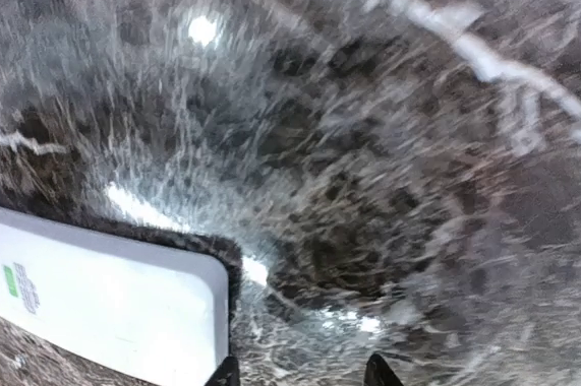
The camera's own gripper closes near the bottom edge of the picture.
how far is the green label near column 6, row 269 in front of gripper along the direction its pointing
Roughly 0.9 in
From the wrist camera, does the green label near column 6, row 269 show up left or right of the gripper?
Left
